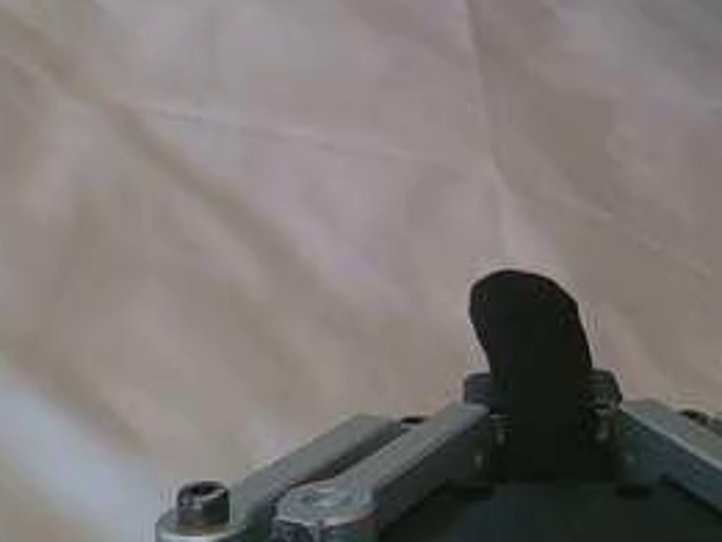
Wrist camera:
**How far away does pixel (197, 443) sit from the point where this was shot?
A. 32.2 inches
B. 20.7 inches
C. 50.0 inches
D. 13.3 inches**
D. 13.3 inches

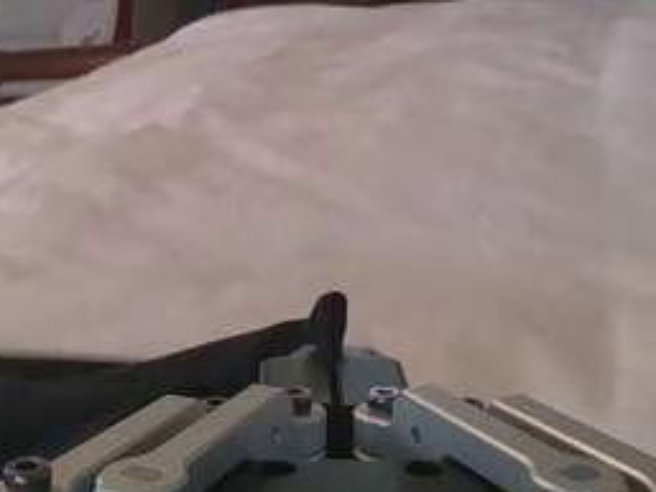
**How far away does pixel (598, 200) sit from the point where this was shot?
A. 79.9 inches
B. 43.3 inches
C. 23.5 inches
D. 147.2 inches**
C. 23.5 inches

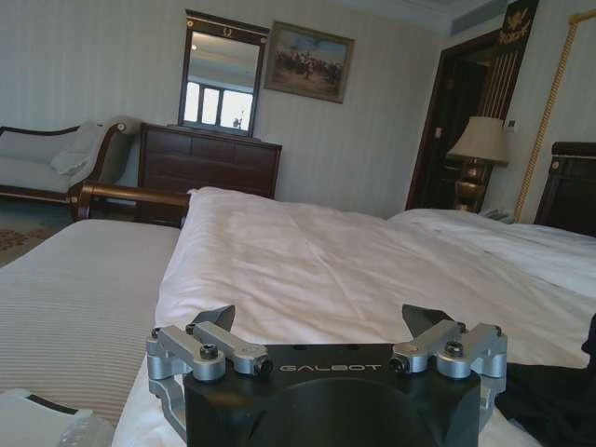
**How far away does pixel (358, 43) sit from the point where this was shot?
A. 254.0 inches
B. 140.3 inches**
B. 140.3 inches

